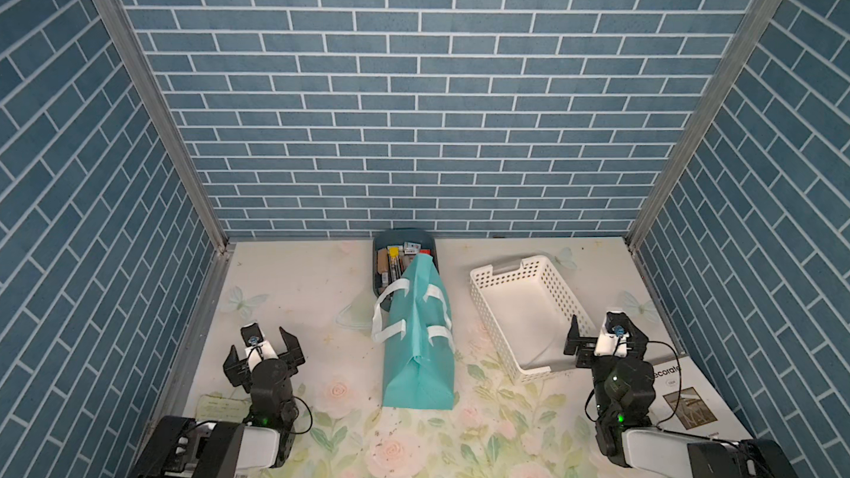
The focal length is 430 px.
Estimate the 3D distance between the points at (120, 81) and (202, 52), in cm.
16.6
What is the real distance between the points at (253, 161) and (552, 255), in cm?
82.7
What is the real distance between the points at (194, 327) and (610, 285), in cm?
108.7
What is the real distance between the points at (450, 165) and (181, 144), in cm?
63.9
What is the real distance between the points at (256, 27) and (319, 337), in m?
0.658
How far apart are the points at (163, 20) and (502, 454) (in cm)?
106.5
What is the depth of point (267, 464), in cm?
64.2
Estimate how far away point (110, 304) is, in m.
0.816
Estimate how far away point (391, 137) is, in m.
1.021
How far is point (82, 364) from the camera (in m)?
0.748
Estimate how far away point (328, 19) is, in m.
0.831
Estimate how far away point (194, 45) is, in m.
0.865
